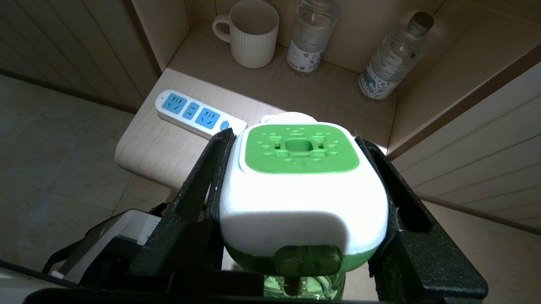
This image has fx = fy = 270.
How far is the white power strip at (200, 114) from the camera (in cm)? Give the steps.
Real size: about 5.6 cm
Endpoints: (193, 132), (205, 104)
Apparent size = sqrt((205 - 193)^2 + (132 - 104)^2) = 30 px
Distance from the camera = focal length * real size / apparent size = 270 * 5.6 / 30 = 50.4 cm
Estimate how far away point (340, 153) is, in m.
0.09
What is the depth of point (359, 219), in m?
0.07
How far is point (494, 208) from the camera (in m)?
1.17
